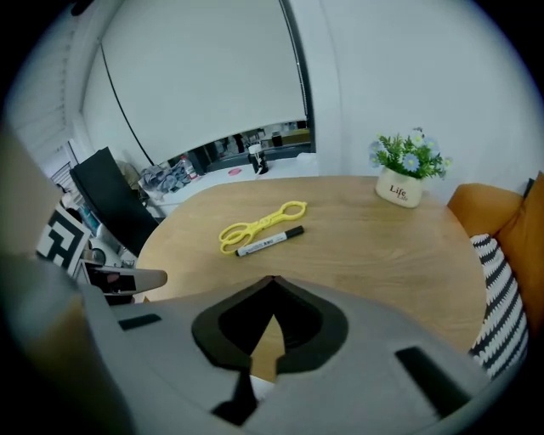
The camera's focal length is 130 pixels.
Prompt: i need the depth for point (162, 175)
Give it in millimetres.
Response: Looks like 858 mm.

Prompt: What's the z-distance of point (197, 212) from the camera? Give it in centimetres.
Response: Maybe 41.7 cm.

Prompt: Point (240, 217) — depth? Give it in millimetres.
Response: Its depth is about 342 mm.

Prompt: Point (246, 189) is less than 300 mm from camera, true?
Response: no

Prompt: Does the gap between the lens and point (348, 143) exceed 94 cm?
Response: no

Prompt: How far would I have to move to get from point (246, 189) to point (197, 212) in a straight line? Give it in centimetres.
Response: The distance is about 19.3 cm.

